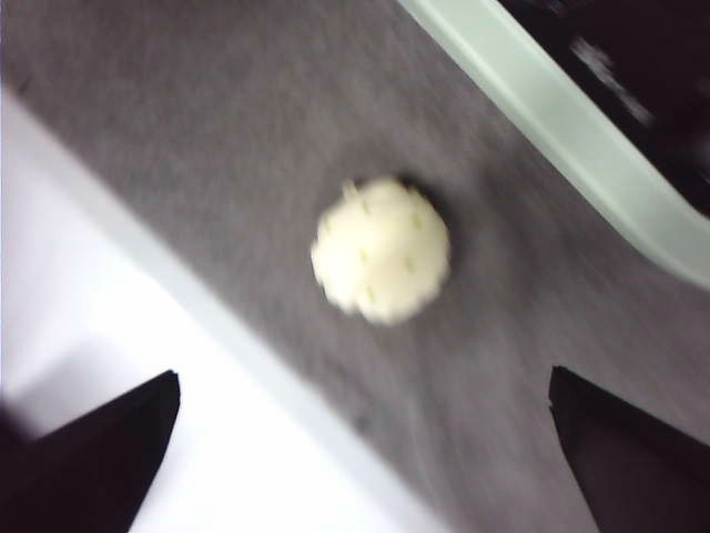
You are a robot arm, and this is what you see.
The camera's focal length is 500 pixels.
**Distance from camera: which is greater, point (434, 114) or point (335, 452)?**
point (335, 452)

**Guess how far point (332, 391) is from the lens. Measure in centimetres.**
23.9

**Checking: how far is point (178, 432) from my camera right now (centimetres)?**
25.4

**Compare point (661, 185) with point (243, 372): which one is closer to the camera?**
point (661, 185)

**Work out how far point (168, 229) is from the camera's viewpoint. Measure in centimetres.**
23.6

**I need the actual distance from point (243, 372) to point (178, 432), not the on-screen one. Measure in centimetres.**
4.9

